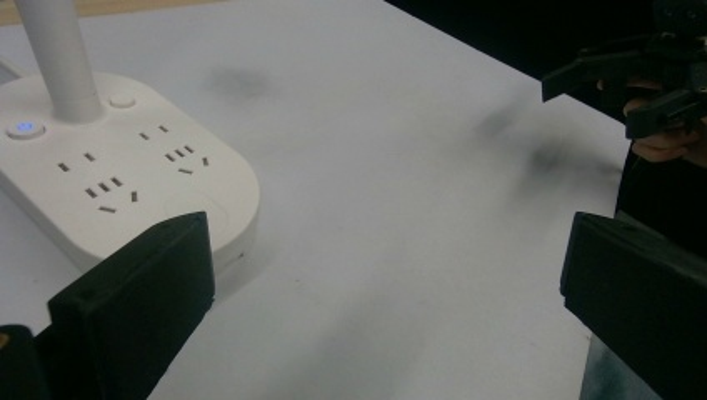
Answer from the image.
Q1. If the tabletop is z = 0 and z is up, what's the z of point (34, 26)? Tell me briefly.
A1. It's 8.4 centimetres up.

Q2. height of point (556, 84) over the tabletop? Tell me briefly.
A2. Its height is 7.5 centimetres.

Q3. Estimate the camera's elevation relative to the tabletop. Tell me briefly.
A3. The camera is at 18.4 centimetres.

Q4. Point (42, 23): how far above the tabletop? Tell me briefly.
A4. It's 8.6 centimetres up.

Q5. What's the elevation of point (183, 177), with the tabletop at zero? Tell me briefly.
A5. It's 3.0 centimetres up.

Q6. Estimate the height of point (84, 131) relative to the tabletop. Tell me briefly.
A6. Its height is 2.9 centimetres.

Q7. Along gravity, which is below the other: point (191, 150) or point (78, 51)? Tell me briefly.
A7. Point (191, 150) is lower.

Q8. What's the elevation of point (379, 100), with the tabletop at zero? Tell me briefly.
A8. Its height is 0.0 centimetres.

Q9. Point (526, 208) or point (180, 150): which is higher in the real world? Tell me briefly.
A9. Point (180, 150) is higher.

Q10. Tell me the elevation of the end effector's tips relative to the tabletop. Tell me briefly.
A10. I'd estimate 10.4 centimetres.

